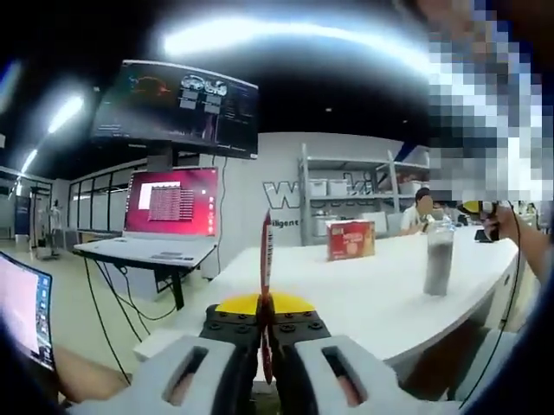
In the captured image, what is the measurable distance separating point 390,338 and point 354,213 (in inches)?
121.10

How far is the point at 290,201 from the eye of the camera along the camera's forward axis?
3.007 meters

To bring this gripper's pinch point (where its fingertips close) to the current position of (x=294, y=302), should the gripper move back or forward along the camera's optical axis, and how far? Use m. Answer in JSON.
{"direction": "back", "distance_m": 0.035}

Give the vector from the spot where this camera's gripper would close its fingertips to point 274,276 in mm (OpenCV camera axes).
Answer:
(14, 183, 489)

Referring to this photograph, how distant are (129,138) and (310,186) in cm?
228.6

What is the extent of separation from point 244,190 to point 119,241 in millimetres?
2644

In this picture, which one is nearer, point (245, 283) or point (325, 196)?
point (245, 283)

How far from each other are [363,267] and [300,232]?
93.87 inches

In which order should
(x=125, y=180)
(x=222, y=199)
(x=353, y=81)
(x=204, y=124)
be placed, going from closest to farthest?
(x=204, y=124) → (x=353, y=81) → (x=222, y=199) → (x=125, y=180)

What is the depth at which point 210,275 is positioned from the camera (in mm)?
2705

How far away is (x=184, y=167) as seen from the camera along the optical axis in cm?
54.9

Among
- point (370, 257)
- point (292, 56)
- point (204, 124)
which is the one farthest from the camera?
point (292, 56)

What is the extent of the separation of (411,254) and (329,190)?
1950 mm

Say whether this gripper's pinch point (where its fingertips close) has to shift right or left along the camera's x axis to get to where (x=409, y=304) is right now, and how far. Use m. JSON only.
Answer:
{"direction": "right", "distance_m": 0.286}

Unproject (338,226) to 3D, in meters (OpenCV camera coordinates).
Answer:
(0.295, 0.077, 0.776)

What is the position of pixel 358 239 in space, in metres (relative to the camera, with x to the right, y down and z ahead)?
(0.404, 0.141, 0.774)

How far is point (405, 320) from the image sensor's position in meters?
0.212

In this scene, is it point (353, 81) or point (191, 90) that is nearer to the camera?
point (191, 90)

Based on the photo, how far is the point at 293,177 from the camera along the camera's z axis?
3.033 m

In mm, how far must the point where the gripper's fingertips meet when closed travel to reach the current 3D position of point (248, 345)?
69

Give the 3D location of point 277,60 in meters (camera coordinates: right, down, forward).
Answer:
(0.066, -1.677, 1.564)

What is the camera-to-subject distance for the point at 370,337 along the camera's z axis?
201mm

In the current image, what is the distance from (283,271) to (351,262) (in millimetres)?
303

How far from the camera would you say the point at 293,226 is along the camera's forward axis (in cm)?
298.3

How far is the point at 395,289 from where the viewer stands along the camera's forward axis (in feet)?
1.160

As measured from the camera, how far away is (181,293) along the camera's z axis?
1.881 feet

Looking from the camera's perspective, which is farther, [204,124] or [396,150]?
[396,150]
